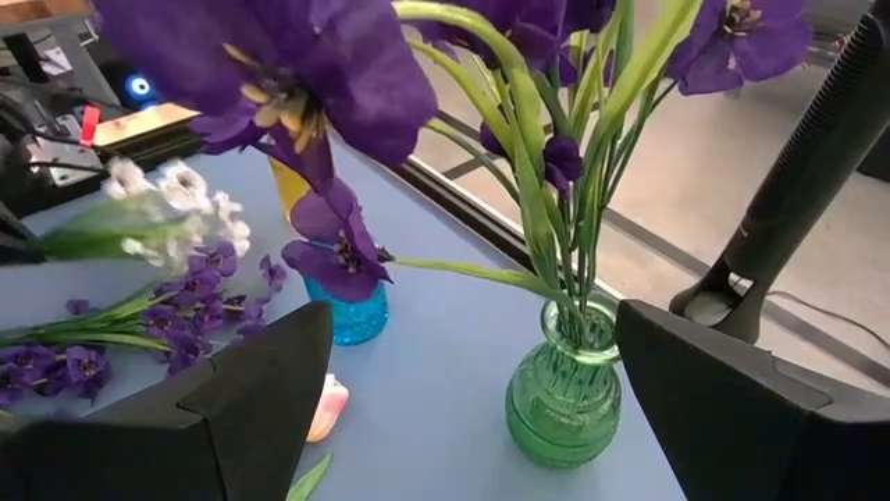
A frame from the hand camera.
Setting something down next to the green vase at (563, 390) but not between the green vase at (563, 390) and the blue vase at (359, 317), which side of the green vase at (563, 390) should it go, right or left?
Answer: right
Which of the long leaf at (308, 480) or the green vase at (563, 390) does not have the other one to its right, from the camera's view?
Answer: the green vase
If this photo were printed and then turned round through a full circle, which side would the long leaf be on, right or left?
Answer: left
